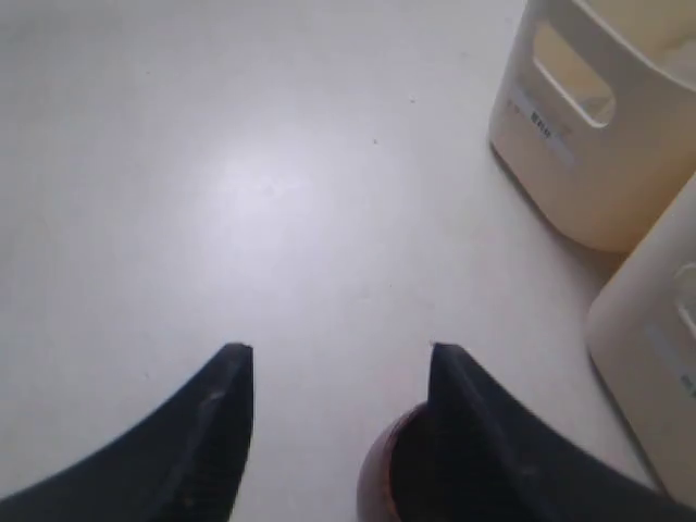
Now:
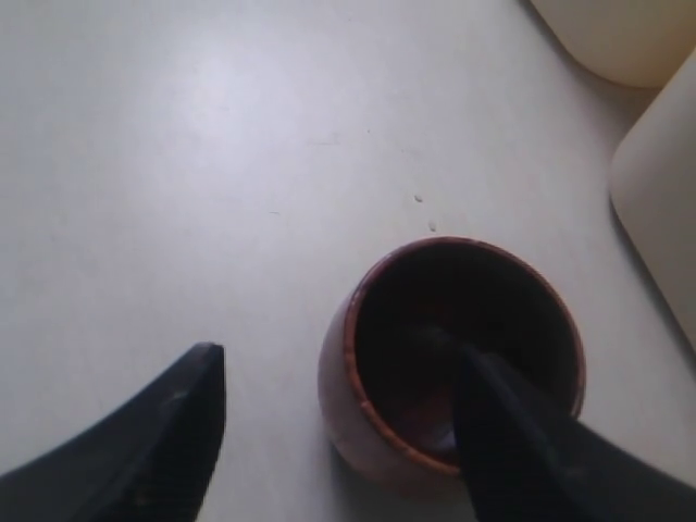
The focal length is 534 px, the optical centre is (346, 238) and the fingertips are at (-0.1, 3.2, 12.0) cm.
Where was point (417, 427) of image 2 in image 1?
out of view
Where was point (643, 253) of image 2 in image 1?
[614, 396]
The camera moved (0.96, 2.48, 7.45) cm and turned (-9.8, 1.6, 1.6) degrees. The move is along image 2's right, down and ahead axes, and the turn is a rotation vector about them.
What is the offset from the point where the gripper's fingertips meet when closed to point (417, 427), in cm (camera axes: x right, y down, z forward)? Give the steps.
Same point in image 1: out of view, so can't triangulate
Depth ≈ 19.5 cm
Right of the camera = (x - centre x) · depth / focal length = (417 - 346) · 19.5 / 534 = 2.6 cm
Down from the camera = (y - centre y) · depth / focal length = (427 - 238) · 19.5 / 534 = 6.9 cm
Offset = (right, down, depth) - fingertips = (2.6, 6.9, 19.5) - (-0.1, 3.2, 12.0) = (2.7, 3.7, 7.5) cm
Would closing now pinch that exact spot? no
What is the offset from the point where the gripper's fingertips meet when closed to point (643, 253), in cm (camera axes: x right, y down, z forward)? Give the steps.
Same point in image 1: (614, 396)
Lens distortion: small
With the camera's turn undone = (614, 396) rotated by (9.8, -1.6, -1.6) degrees = (590, 292)
Shift in x = 590 - 643 = -53 px
Pixels from centre = 590 - 346 = 244 px
Depth = (focal length · move right - pixels from centre · move ahead) / shift = (534 · 0.96 - 244 · 7.45) / (-53) = (512.64 - 1817.8) / (-53) = -1305.16 / (-53) = 24.6 cm
Right of the camera = (x - centre x) · depth / focal length = (643 - 346) · 24.6 / 534 = 13.7 cm
Down from the camera = (y - centre y) · depth / focal length = (253 - 238) · 24.6 / 534 = 0.7 cm
Offset = (right, down, depth) - fingertips = (13.7, 0.7, 24.6) - (-0.1, 3.2, 12.0) = (13.8, -2.5, 12.6) cm
Would closing now pinch that exact spot? no
